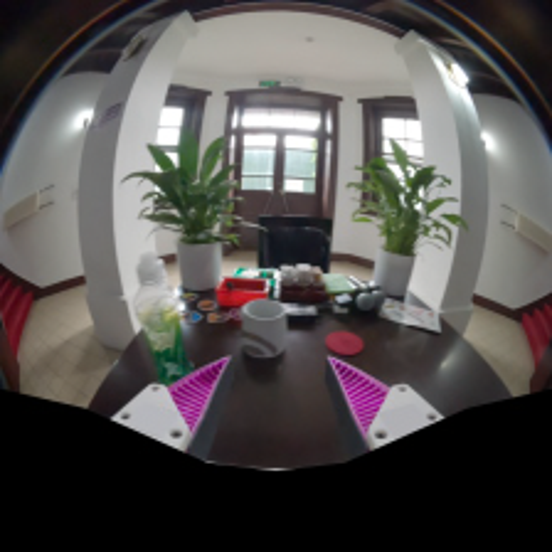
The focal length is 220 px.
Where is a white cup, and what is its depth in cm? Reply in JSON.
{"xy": [262, 321], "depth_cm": 32.0}
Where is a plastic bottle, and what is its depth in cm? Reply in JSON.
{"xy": [156, 306], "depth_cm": 23.2}
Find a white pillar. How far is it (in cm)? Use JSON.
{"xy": [444, 279], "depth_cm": 84.1}
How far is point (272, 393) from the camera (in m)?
0.268
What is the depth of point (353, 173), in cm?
345.9
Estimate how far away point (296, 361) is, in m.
0.339
